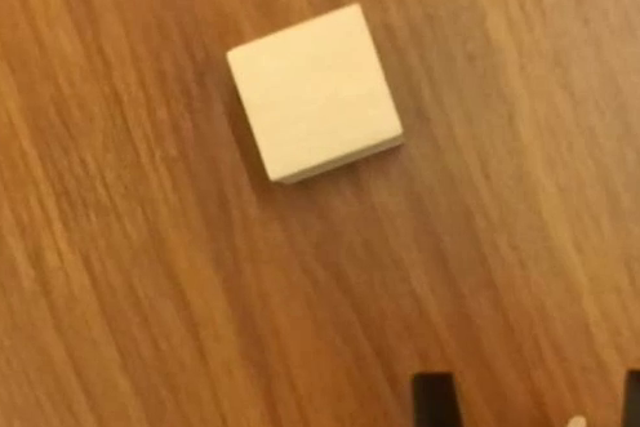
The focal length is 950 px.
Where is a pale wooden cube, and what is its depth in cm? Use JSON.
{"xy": [316, 96], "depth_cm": 20.6}
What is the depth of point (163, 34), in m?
0.239
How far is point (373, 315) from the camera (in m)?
0.242
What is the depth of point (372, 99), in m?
0.205
